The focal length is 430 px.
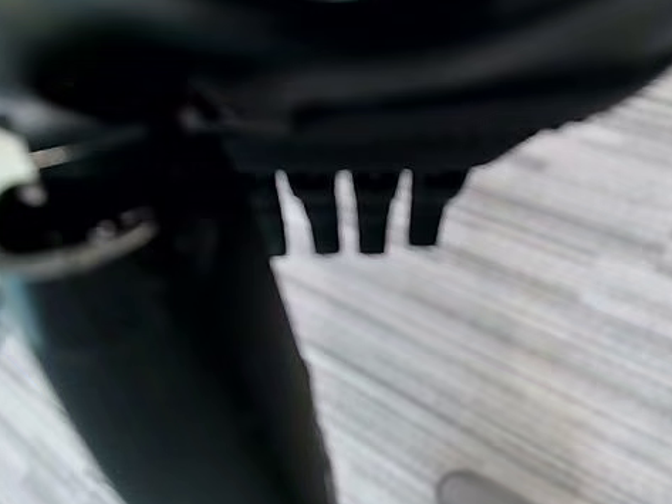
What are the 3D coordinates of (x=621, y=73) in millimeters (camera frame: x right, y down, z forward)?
(40, -25, 58)

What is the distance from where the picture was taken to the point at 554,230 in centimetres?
57.6

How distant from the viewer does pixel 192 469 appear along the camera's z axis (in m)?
0.080

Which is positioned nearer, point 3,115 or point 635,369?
point 3,115

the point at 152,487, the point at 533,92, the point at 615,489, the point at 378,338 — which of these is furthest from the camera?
the point at 378,338

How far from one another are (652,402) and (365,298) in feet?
1.253

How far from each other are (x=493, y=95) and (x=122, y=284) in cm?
6.1

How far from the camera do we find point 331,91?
6.1 centimetres

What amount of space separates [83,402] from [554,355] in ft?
1.858

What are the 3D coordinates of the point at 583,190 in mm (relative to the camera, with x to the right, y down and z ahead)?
(346, -86, 580)

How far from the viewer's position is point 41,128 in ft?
0.220

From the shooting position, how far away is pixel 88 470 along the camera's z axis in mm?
756

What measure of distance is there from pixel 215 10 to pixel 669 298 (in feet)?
2.062

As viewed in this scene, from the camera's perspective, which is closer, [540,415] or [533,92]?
[533,92]

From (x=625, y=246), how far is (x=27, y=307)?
2.086ft

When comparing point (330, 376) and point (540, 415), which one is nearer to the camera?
point (540, 415)

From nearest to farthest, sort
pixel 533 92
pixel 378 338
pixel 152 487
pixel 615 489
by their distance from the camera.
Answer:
1. pixel 533 92
2. pixel 152 487
3. pixel 615 489
4. pixel 378 338

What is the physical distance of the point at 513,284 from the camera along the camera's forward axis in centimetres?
57.2

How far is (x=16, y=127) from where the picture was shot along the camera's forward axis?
0.228 ft

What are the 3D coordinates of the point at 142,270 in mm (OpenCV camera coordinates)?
(-28, 3, 66)

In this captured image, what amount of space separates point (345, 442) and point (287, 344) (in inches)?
21.98

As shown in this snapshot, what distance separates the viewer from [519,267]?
577mm

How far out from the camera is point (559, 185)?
0.594 meters
